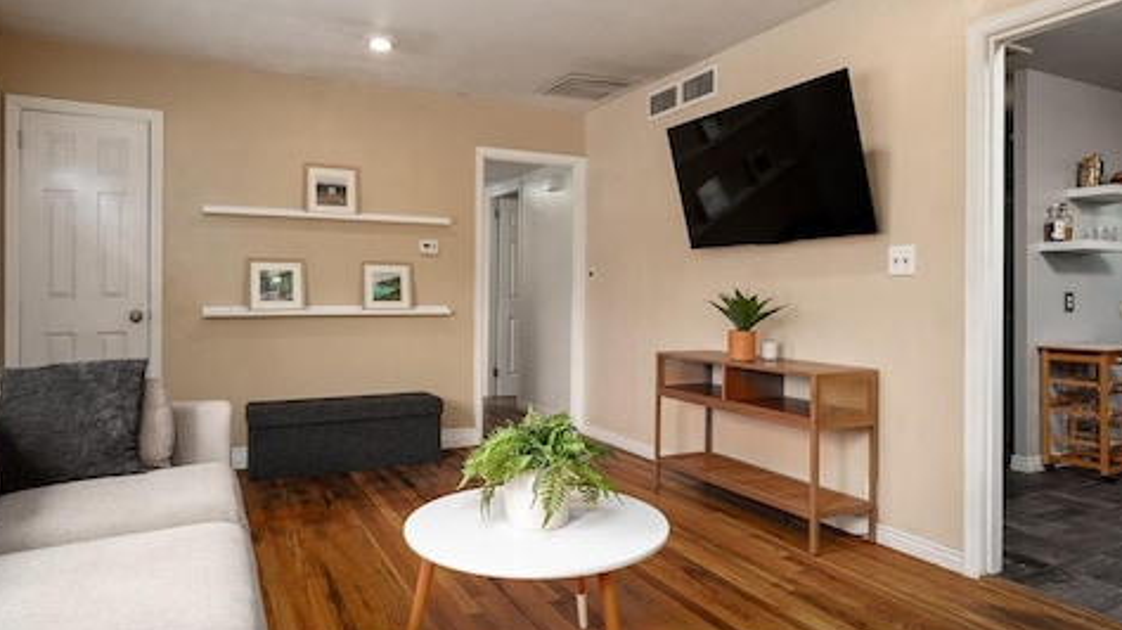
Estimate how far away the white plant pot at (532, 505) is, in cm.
177.2
